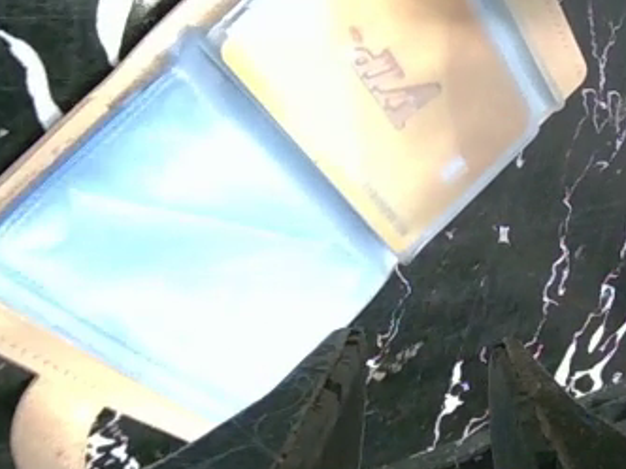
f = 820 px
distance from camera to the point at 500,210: 26.2 centimeters
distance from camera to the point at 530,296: 29.8 centimeters
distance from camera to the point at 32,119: 17.3 centimeters
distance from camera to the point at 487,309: 28.7 centimeters
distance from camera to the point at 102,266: 19.6 centimeters
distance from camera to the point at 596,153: 27.2 centimeters
